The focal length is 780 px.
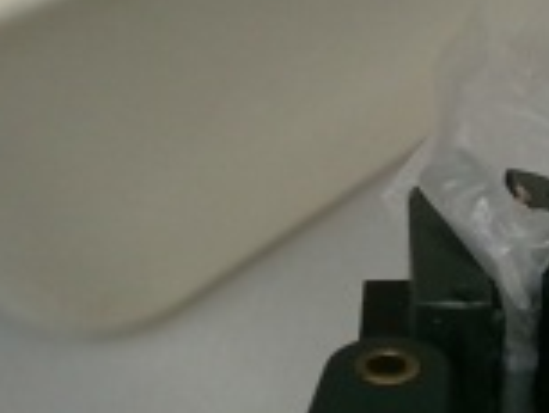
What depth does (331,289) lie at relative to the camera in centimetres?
18.3

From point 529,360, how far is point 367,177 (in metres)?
0.115

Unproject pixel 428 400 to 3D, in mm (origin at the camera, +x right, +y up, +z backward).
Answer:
(13, -16, -63)

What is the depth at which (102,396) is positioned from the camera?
0.592ft

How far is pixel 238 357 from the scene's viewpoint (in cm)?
17.9

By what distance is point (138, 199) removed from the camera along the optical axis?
5.75 inches

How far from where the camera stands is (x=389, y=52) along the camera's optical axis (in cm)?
14.5

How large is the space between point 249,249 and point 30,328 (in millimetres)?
54

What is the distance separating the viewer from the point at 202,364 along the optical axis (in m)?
0.179

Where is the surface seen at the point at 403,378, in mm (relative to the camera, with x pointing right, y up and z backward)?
(11, -15, -66)

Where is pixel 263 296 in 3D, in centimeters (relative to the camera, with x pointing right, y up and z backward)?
(-0.1, -2.1, -18.6)

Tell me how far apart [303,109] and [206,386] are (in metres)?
0.066

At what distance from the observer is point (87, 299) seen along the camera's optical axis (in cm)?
16.8

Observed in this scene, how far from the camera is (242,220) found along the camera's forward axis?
0.172 m

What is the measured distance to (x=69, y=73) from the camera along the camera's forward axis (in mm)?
101
